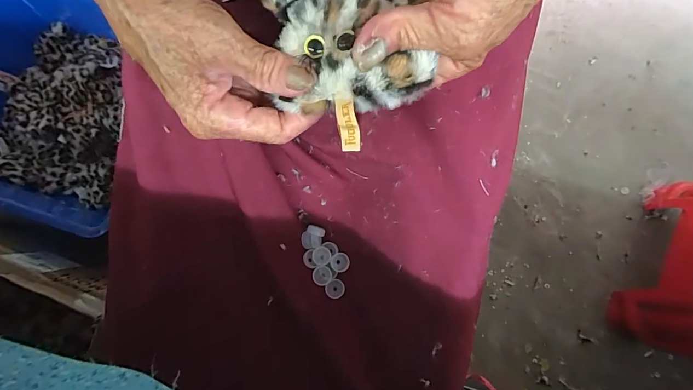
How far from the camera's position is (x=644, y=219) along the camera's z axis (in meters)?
0.885

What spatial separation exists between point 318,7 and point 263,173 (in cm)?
14.2

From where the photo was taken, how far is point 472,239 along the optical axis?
0.813ft

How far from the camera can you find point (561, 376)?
79.3 cm

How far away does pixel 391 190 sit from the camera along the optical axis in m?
0.265

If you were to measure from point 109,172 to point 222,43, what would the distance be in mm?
855

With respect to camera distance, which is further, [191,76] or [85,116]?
[85,116]

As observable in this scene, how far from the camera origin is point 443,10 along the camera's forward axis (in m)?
0.161

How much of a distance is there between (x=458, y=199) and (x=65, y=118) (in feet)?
3.121

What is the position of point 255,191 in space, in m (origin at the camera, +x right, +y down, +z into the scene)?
(-0.074, -0.002, 0.280)

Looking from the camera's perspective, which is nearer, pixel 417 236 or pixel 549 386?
pixel 417 236

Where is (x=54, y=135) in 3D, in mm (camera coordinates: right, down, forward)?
(-690, -140, 818)

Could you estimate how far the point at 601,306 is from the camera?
83.1cm

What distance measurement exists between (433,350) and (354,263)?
3.61 inches

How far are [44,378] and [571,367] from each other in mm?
972

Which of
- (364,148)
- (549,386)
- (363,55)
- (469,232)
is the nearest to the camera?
(363,55)

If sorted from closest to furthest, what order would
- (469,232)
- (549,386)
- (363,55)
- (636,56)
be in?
(363,55), (469,232), (549,386), (636,56)

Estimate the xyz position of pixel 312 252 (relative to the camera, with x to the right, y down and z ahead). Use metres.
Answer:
(-0.030, 0.051, 0.306)

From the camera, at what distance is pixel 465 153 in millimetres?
248

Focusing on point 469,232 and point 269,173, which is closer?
point 469,232

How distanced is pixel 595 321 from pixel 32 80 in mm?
1489

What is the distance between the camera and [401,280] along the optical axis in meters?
0.282

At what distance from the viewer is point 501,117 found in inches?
10.27
